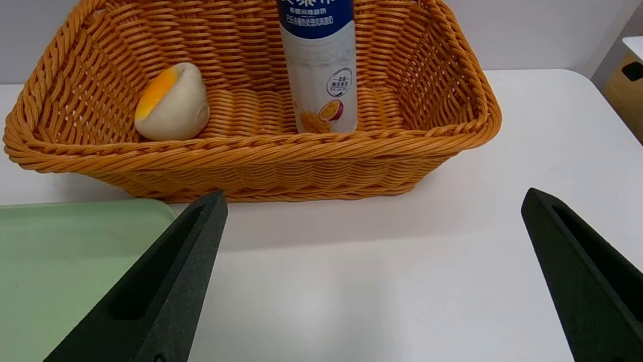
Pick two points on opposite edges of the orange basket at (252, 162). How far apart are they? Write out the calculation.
True size ≈ 30.0 cm
Opposite edges: (17, 101), (497, 101)
Apparent size = 497 − 17 = 480 px
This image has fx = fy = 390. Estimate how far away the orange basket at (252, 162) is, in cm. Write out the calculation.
Distance = focal length × true size ÷ apparent size = 390 × 30.0 ÷ 480 = 24.4 cm
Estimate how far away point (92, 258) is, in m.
0.278
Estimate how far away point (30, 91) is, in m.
0.241
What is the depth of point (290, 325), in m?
0.257
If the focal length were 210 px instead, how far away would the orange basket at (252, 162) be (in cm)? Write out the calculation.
Distance = focal length × true size ÷ apparent size = 210 × 30.0 ÷ 480 = 13.1 cm
